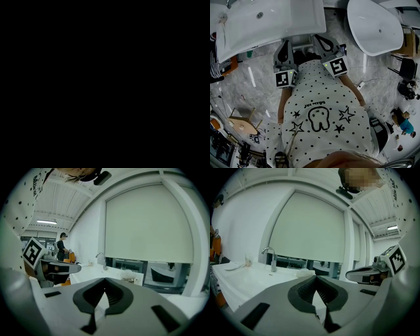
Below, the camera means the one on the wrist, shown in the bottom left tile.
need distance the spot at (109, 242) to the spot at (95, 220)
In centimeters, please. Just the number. 65.0
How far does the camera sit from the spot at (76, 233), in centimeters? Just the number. 199.7
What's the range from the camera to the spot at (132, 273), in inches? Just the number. 16.3
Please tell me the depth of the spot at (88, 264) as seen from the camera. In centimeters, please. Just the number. 92.2
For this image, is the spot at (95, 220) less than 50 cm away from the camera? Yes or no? No
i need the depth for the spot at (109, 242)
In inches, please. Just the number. 38.6
